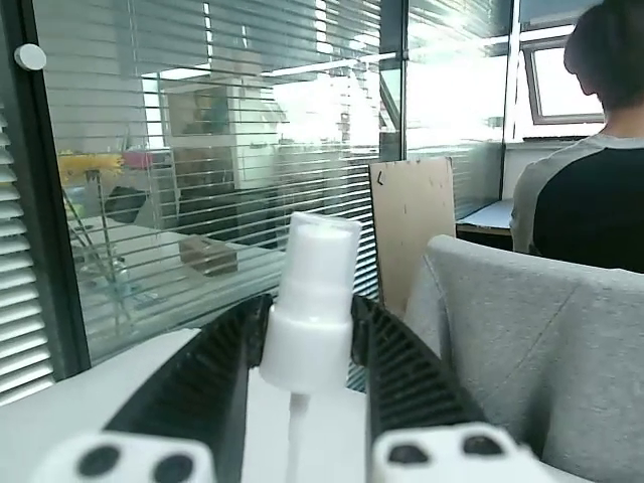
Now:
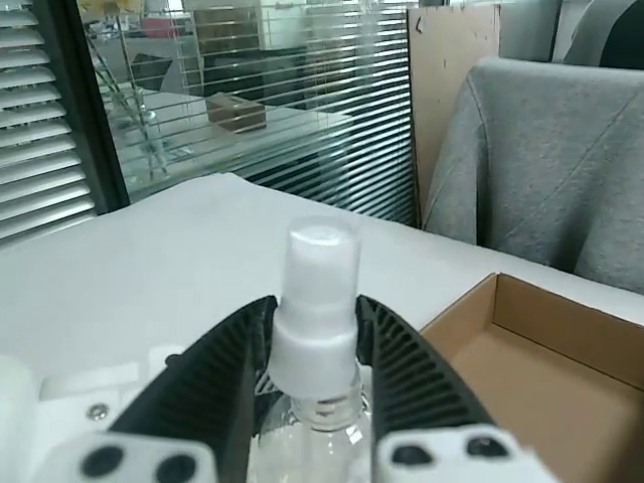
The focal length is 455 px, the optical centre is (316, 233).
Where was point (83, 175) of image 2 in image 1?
[45, 339]
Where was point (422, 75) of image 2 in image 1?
[385, 222]
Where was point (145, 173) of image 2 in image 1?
[110, 327]
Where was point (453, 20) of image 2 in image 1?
[410, 172]
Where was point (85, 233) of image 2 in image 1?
[39, 405]
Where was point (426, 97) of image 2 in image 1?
[389, 241]
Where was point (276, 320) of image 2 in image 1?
moved
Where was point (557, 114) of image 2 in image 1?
[508, 299]
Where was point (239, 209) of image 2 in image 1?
hidden
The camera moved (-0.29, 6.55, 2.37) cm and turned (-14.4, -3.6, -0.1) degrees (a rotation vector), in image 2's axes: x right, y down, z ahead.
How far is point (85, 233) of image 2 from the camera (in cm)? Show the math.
Match in image 1: (39, 405)
Lens distortion: small
With the camera's turn undone = (39, 405) rotated by (14.4, 3.6, 0.1) degrees = (91, 279)
Shift in y = 279 - 233 = 46 px
Pixels from centre = 279 - 233 = 46 px
Depth = (focal length * move down - pixels from centre * move ahead) / shift = (455 * 6.55 - 46 * 2.37) / 46 = (2980.25 - 109.02) / 46 = 2871.23 / 46 = 62.4 cm
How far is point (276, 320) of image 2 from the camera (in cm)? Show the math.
Match in image 1: it moved, so can't triangulate
Estimated depth: about 13.1 cm
